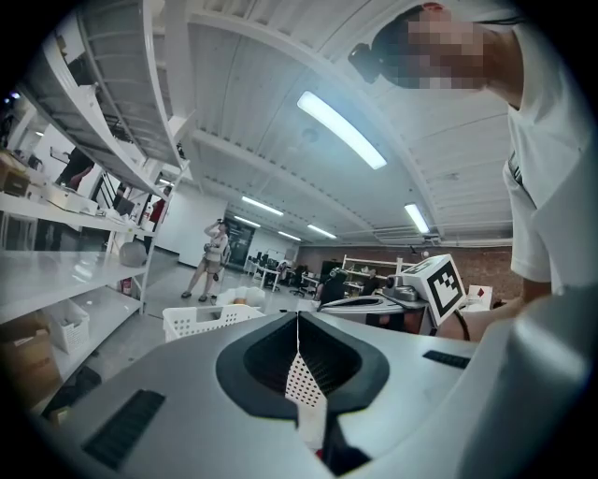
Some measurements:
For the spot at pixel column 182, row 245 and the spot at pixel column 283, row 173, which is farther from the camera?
the spot at pixel column 182, row 245
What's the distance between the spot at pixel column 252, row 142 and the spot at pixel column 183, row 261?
15.8 ft
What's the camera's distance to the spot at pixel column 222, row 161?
9.4 ft
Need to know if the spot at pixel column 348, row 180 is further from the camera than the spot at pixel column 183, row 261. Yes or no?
no
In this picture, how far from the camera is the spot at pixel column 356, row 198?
10.1 ft
